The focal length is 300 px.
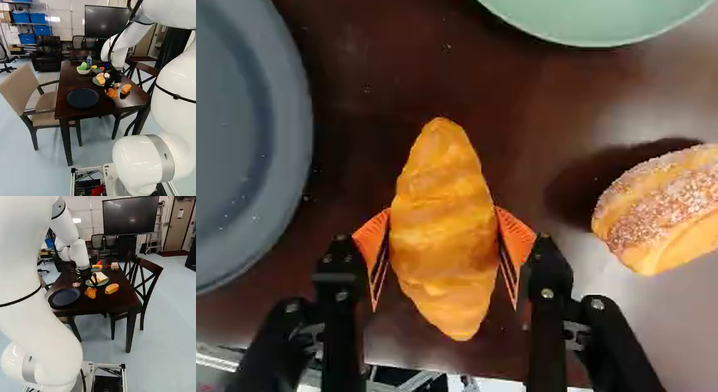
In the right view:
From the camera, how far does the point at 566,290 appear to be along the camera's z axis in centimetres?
13.3

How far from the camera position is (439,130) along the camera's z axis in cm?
15.6

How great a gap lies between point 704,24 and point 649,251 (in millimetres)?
174

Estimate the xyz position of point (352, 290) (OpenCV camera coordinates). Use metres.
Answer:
(-0.044, 0.039, 0.125)

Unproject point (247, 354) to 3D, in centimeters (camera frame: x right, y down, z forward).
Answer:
(-7.3, 5.5, 10.3)

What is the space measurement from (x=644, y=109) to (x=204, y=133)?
31.6 cm

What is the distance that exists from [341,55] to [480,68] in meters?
0.096

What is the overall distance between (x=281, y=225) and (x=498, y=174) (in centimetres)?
15.8

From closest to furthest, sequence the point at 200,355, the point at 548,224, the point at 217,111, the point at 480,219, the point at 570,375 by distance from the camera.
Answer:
the point at 480,219 → the point at 217,111 → the point at 548,224 → the point at 570,375 → the point at 200,355

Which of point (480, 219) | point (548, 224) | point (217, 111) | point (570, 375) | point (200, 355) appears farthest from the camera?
point (200, 355)

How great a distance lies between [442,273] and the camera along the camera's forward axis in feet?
0.527

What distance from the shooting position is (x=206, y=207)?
20.0cm

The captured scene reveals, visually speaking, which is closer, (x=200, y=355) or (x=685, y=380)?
(x=685, y=380)

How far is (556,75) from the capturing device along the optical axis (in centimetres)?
21.2

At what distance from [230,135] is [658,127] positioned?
1.023ft

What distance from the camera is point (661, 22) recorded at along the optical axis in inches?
7.71

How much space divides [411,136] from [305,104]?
7.2 centimetres

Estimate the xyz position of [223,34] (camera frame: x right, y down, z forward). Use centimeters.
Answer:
(-14.7, -10.2, 17.1)

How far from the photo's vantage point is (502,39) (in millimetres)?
201

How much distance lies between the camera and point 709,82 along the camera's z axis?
228 millimetres

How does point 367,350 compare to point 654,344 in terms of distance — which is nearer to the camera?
point 367,350

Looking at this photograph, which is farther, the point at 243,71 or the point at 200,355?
the point at 200,355

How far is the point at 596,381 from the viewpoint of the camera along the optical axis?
4.70 inches
